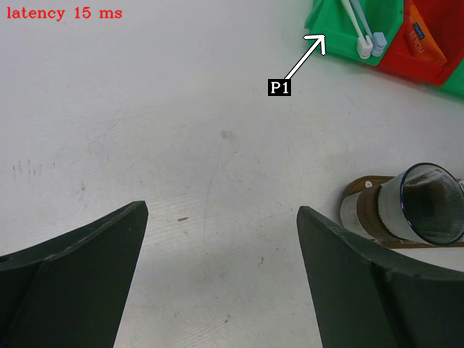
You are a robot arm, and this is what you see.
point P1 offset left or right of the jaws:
Right by 138 millimeters.
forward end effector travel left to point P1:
351 millimeters.
